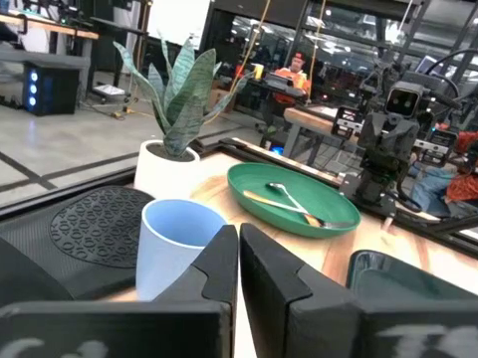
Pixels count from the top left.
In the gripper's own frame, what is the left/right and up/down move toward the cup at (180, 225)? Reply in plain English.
Move 1.4 inches left and 3.2 inches down.
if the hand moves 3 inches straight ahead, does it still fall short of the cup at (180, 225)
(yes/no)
Yes
